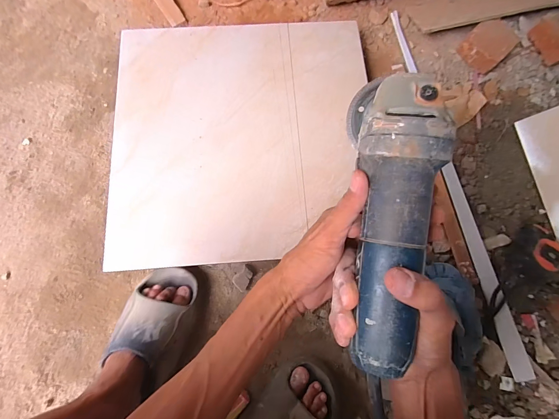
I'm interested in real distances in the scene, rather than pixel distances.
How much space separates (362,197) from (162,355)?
0.416 m

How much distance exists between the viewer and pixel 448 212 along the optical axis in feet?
1.936

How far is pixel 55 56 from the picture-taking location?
0.717 m

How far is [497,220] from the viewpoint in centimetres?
59.7

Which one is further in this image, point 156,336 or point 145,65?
point 145,65

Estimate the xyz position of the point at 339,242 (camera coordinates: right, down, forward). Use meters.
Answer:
(0.055, 0.030, 0.267)

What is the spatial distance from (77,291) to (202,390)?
425mm

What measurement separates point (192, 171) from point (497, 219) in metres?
0.617

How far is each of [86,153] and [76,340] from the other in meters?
0.378

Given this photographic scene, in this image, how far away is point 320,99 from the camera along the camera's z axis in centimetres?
57.8

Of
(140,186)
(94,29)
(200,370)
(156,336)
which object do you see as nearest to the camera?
(200,370)

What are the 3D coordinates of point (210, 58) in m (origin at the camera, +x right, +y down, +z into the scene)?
(-0.143, -0.313, 0.603)

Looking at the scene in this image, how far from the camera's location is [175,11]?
2.444ft

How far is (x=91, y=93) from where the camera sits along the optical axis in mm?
680

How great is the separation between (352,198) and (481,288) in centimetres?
47.9

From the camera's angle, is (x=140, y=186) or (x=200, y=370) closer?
(x=200, y=370)

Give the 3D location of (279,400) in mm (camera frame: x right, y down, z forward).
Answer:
(0, 313, 478)

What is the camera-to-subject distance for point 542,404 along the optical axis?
524 millimetres

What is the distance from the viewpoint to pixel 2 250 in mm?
570

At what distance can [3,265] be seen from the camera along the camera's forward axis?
22.06 inches

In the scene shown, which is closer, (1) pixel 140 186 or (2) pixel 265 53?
(1) pixel 140 186

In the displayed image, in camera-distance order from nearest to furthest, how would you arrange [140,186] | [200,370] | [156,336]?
[200,370] → [156,336] → [140,186]

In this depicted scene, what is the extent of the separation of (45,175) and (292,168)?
52.3 centimetres
